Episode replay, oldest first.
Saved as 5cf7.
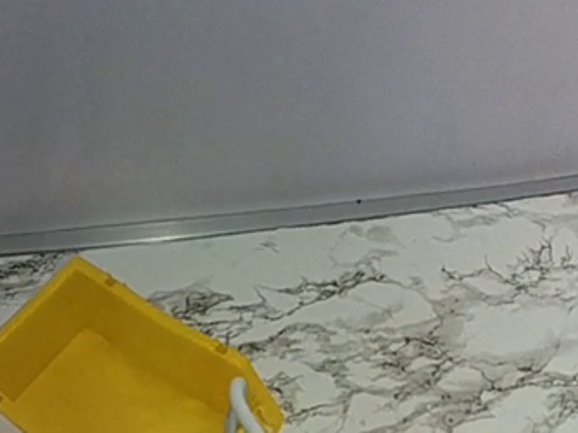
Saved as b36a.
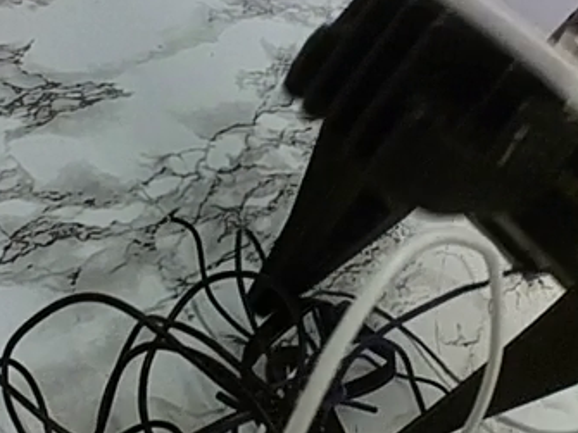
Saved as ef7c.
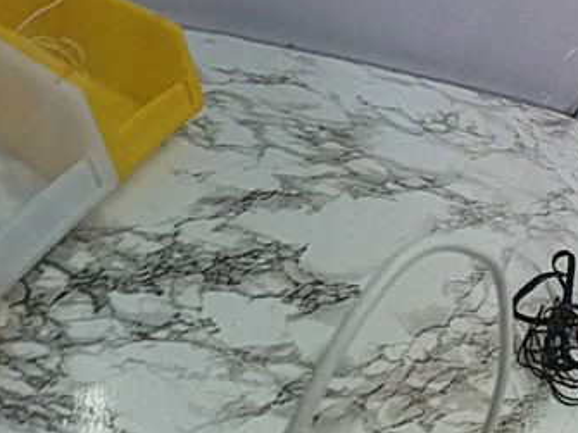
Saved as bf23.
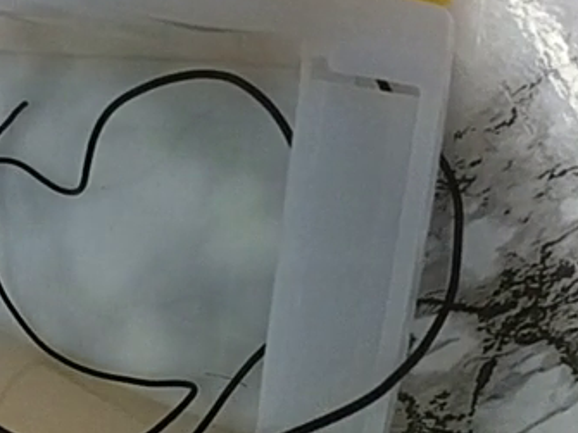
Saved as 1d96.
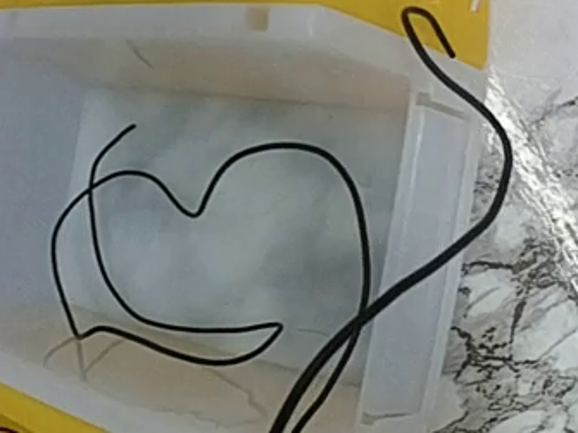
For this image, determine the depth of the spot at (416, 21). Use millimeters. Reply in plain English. Along the camera's viewing axis, the spot at (416, 21) is 150 millimetres out.
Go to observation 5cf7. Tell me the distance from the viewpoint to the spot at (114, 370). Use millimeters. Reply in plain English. Relative to the camera, the spot at (114, 370) sits at a depth of 415 millimetres.
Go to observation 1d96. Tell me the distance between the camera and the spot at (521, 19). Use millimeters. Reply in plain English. The spot at (521, 19) is at a depth of 192 millimetres.
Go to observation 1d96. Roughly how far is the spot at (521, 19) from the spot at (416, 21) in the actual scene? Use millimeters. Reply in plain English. The actual distance between the spot at (521, 19) and the spot at (416, 21) is close to 68 millimetres.
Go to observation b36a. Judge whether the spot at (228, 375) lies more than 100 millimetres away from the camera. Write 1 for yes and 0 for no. 1
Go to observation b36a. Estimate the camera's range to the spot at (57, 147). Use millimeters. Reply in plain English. The camera depth at the spot at (57, 147) is 227 millimetres.
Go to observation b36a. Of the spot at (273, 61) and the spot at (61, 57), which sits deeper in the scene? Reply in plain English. Between the spot at (273, 61) and the spot at (61, 57), the more distant from the lens is the spot at (273, 61).
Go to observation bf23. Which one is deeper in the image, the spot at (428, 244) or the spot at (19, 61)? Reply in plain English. Of the two, the spot at (19, 61) and the spot at (428, 244), the farther is the spot at (19, 61).
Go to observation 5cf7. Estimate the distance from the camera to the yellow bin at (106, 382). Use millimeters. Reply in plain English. The yellow bin at (106, 382) has a depth from the camera of 407 millimetres.
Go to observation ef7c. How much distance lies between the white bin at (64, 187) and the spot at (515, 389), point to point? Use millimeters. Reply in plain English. The straight-line distance between the white bin at (64, 187) and the spot at (515, 389) is 348 millimetres.
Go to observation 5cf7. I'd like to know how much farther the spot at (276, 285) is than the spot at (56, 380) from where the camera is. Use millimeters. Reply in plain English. The depth of the spot at (276, 285) exceeds that of the spot at (56, 380) by 101 millimetres.
